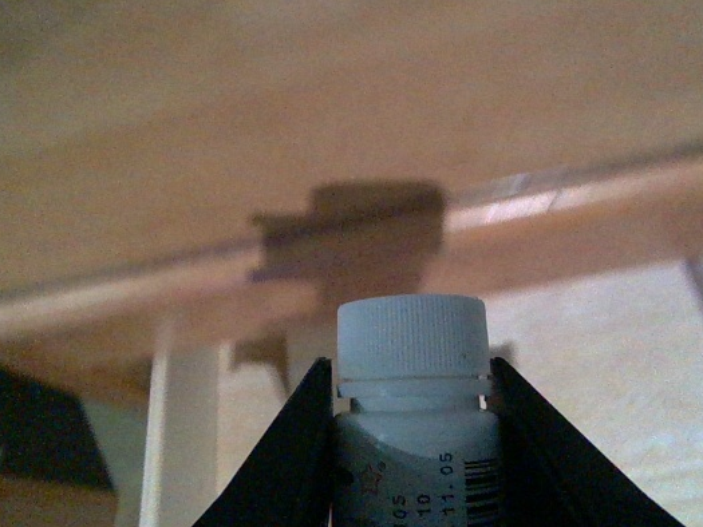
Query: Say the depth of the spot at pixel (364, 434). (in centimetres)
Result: Roughly 7.9 cm.
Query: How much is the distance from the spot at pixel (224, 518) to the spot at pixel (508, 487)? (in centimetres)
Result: I'd say 4.7 cm.
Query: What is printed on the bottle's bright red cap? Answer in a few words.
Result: The cap is white, with no visible print.
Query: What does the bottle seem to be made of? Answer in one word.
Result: Plastic
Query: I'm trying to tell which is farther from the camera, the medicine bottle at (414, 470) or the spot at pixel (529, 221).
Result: It would be the spot at pixel (529, 221).
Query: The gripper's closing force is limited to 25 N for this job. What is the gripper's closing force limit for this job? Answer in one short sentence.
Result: The closing force limit is 25 N.
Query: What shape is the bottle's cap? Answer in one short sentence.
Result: The cap is a short cylinder with a flat top.
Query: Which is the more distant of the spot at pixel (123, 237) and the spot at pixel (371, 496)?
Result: the spot at pixel (123, 237)
